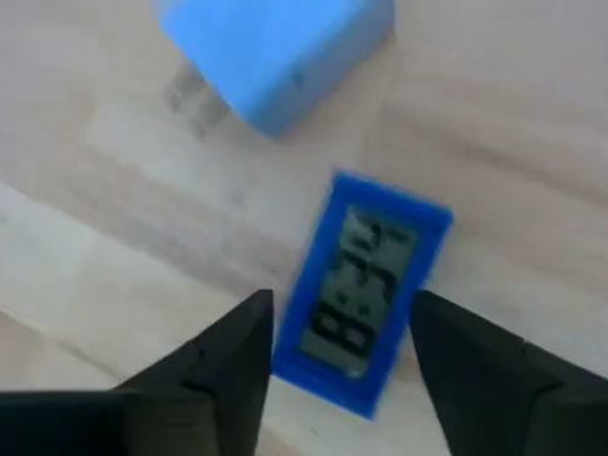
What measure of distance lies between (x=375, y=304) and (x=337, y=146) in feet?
0.169

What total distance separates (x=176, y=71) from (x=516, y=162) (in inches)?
4.55

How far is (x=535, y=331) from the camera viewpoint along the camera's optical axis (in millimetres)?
118

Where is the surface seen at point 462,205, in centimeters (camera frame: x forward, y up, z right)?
(12.3, 0.7, 4.8)

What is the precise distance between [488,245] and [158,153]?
11.3 centimetres

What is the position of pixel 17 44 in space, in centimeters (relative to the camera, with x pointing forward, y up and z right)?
(16.1, 7.2, -11.3)

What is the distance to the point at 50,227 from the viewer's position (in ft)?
0.512

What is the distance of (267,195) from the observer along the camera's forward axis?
136mm

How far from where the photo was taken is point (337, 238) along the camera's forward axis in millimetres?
114

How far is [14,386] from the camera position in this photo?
159mm

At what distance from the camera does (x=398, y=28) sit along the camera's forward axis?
0.417 feet

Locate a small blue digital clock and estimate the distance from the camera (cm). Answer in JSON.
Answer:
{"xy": [365, 274], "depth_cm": 11.2}

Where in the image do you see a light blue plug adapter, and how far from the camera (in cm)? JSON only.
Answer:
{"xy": [275, 51], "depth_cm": 10.7}

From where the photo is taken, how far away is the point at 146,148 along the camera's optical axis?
0.482ft

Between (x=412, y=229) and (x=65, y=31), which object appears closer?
(x=412, y=229)

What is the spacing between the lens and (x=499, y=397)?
66mm

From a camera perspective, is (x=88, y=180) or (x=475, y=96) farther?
(x=88, y=180)

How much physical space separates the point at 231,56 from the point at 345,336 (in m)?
0.081

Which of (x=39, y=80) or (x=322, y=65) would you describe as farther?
(x=39, y=80)
